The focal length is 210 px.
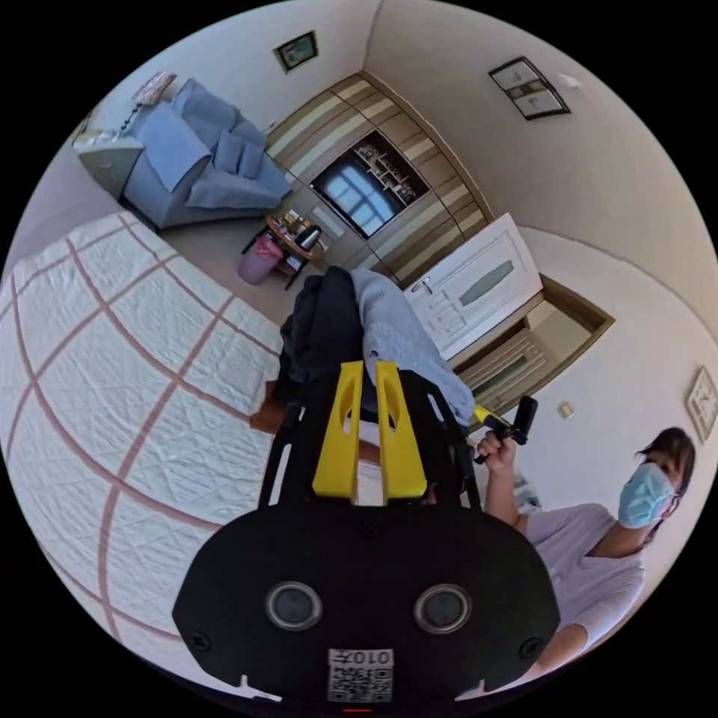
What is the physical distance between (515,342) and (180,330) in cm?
387.4

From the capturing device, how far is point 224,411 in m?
0.229

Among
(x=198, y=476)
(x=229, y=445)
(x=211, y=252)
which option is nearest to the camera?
(x=198, y=476)

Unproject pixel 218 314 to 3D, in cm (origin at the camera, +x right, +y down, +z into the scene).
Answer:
(-24.7, -9.0, 30.3)

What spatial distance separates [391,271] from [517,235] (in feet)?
6.581

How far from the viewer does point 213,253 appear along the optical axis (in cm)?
113.5

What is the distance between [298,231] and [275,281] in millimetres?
490

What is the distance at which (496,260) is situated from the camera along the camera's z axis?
153.9cm

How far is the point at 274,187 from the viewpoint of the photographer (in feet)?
6.370

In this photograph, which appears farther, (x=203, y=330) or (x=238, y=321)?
(x=238, y=321)

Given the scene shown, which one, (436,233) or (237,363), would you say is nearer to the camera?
(237,363)

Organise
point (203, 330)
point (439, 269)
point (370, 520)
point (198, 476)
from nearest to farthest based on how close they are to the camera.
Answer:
point (370, 520)
point (198, 476)
point (203, 330)
point (439, 269)

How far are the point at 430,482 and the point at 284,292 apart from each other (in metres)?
1.946

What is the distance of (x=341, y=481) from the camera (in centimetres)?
6.4

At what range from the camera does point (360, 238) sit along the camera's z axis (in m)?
2.782

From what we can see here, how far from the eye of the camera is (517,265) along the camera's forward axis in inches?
60.53

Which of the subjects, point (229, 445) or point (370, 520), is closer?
point (370, 520)

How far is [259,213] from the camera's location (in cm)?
201.5

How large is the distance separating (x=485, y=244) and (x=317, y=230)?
145.7 centimetres

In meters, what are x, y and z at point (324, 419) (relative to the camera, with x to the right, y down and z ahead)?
(-0.016, 0.022, 0.086)

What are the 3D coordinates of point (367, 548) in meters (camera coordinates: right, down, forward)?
(0.001, 0.046, 0.041)

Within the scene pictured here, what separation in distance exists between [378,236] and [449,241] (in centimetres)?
114.7

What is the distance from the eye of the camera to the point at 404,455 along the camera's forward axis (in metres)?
0.072
